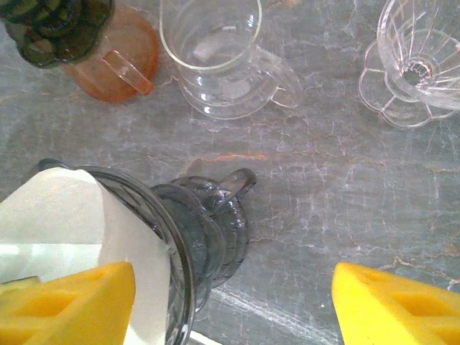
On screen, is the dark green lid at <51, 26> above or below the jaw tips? above
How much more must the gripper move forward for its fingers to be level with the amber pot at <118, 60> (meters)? 0.193
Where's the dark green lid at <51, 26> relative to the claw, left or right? left
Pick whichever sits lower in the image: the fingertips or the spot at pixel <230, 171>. the fingertips
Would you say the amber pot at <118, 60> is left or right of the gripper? left
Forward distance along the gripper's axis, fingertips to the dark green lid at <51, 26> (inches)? 7.2
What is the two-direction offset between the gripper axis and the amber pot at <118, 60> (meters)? left by 0.101, up by 0.052
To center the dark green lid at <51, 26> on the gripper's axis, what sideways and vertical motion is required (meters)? left by 0.146, up by 0.079
